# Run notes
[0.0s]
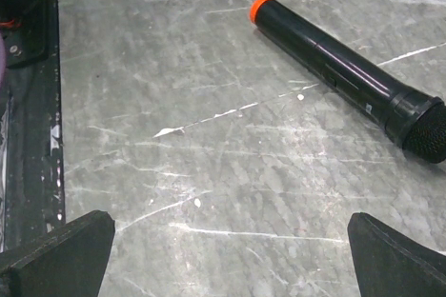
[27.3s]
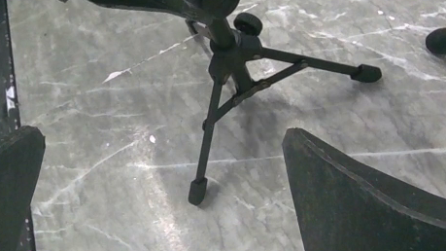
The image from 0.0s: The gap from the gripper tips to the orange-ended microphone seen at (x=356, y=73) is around 0.26 m.
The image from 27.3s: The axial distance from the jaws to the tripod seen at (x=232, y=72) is 0.12 m.
